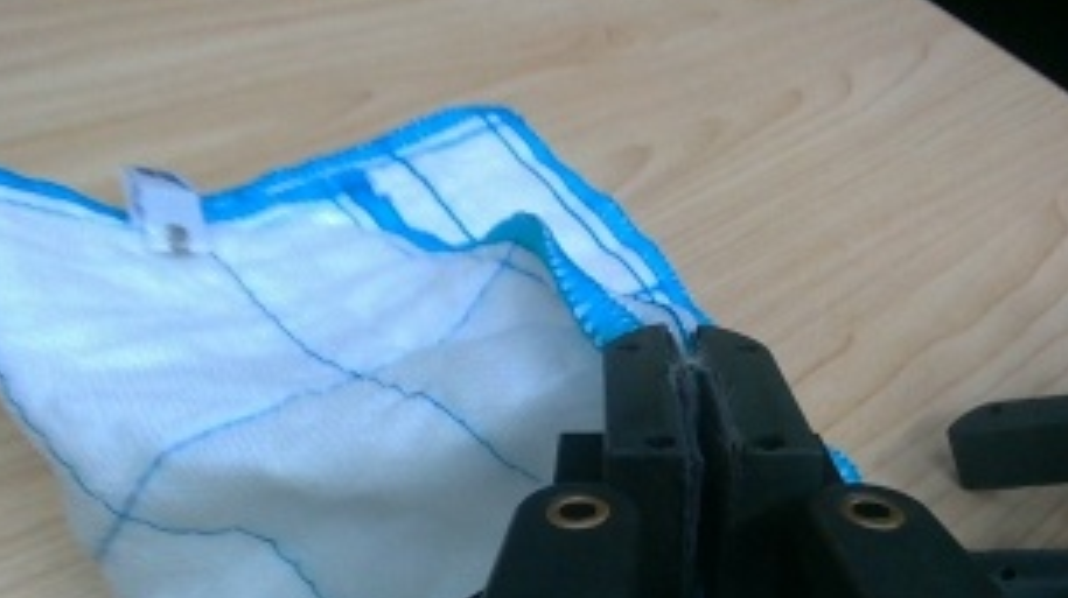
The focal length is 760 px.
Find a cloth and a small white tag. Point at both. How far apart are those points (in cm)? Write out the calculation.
Cloth: at (292, 386), depth ~ 16.5 cm
Small white tag: at (162, 201), depth ~ 17.8 cm
Difference in the image plane ~ 5.6 cm
Depth difference = 17.8 - 16.5 = 1.3 cm
Distance = sqrt(difference in the image plane**2 + depth difference**2) = sqrt(5.6**2 + 1.3**2) = 5.7 cm
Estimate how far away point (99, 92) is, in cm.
22.1
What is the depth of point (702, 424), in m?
0.096
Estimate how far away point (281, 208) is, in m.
0.200
